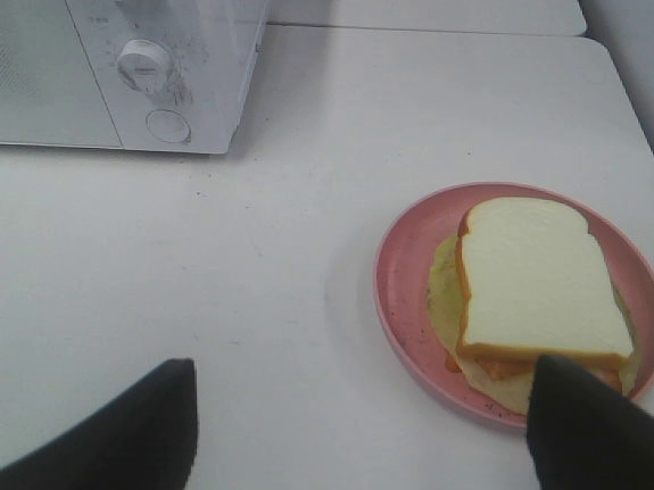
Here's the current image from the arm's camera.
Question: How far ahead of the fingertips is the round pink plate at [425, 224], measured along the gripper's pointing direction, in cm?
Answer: 33.6 cm.

